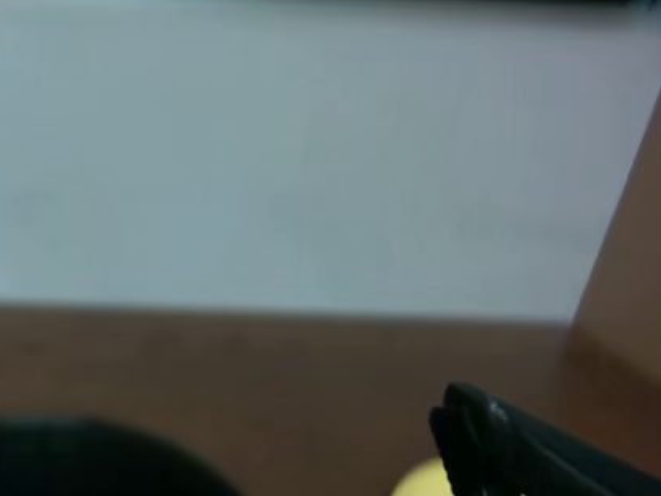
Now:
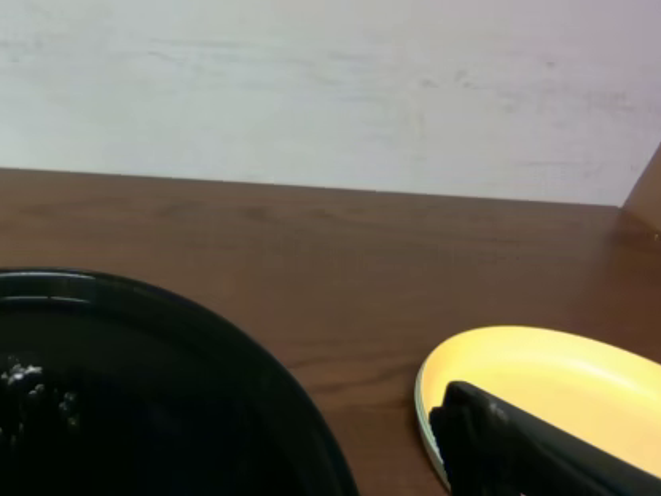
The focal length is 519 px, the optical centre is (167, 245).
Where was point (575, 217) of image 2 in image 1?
[529, 334]
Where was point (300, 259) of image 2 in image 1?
[273, 389]
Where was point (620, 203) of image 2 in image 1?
[569, 317]
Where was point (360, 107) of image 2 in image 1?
[323, 239]
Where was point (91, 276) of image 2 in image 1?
[77, 420]
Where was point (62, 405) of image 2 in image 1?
out of view
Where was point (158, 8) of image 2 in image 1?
[138, 161]
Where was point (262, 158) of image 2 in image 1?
[236, 286]
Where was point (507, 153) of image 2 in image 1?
[460, 276]
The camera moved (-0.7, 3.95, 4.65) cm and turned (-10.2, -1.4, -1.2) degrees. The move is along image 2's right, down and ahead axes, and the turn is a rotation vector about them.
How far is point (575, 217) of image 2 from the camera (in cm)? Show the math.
In image 1: (529, 334)
Lens distortion: small
Corrected for the turn = (529, 334) rotated by (10.2, 1.4, 1.2) degrees = (541, 249)
Parallax in x = 541 − 575 = -34 px
Pixels from centre = 541 − 167 = 374 px
Depth = (focal length × move right − pixels from centre × move ahead) ÷ parallax = (519 × (-0.7) − 374 × 4.65) ÷ (-34) = (-363.3 − 1739.1) ÷ (-34) = -2102.4 ÷ (-34) = 61.8 cm
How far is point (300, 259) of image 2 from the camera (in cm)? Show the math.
In image 1: (273, 389)
Lens distortion: small
Corrected for the turn = (273, 389) rotated by (10.2, 1.4, 1.2) degrees = (281, 296)
Parallax in y = 296 − 259 = 37 px
Pixels from centre = 296 − 245 = 51 px
Depth = (focal length × move down − pixels from centre × move ahead) ÷ parallax = (519 × 3.95 − 51 × 4.65) ÷ 37 = (2050.05 − 237.15) ÷ 37 = 1812.9 ÷ 37 = 49.0 cm
